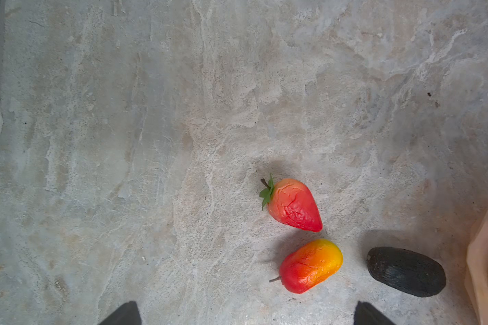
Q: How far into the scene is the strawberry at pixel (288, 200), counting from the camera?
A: Approx. 10.5 inches.
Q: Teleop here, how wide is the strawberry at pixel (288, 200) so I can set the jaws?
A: Approx. 2.7 inches.
